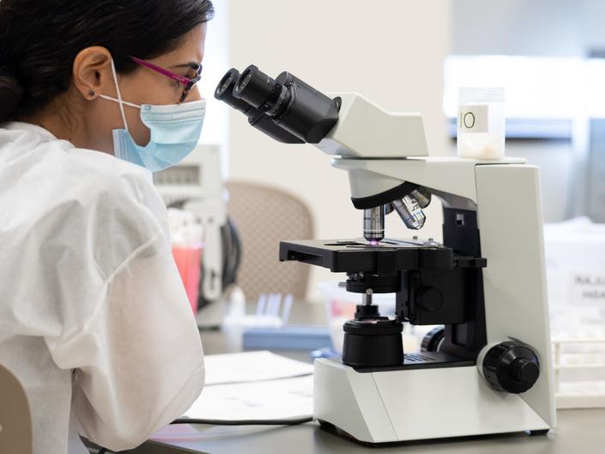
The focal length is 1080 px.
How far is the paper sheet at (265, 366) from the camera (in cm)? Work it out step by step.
Endpoints: (204, 373), (310, 364)
Actual span ≈ 16.0 cm
Span in the image = sqrt((310 - 204)^2 + (373 - 364)^2) = 106 px
Depth = focal length * actual span / span in the image = 1080 * 16.0 / 106 = 163.0 cm
